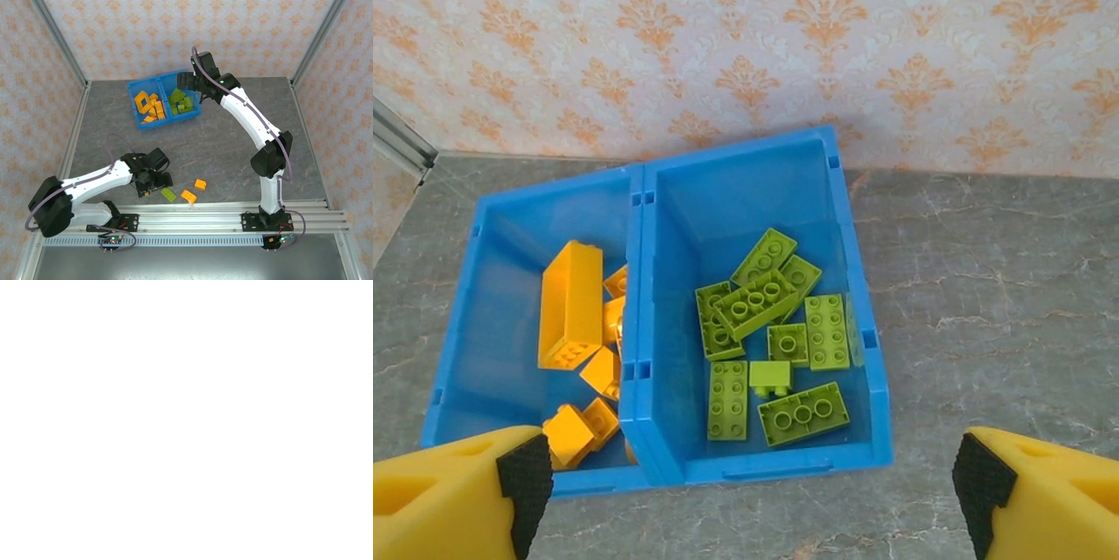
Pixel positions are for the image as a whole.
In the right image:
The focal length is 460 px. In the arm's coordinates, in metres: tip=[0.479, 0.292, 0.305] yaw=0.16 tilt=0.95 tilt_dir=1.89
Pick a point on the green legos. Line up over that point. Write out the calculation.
Green legos: pixel (775, 338)
Spot straight below the gripper: (833, 496)
Offset right in the image ≈ -0.038 m
Offset up in the image ≈ 0.120 m
Image right, in the arm's axes = (cos(yaw), sin(yaw)) = (cos(0.16), sin(0.16)) = (0.987, 0.159)
Image up, in the arm's axes = (-sin(yaw), cos(yaw)) = (-0.159, 0.987)
Move = offset right × image right + offset up × image up = -0.038 × (0.987, 0.159) + 0.120 × (-0.159, 0.987) = (-0.057, 0.112) m
Goal = tip + move = (0.479, 0.292) + (-0.057, 0.112) = (0.422, 0.404) m
Length of the move = √((-0.057)² + 0.112²) = 0.126 m
Lined up before moving (within 0.02 m)? 0.126 ≥ 0.02, so no
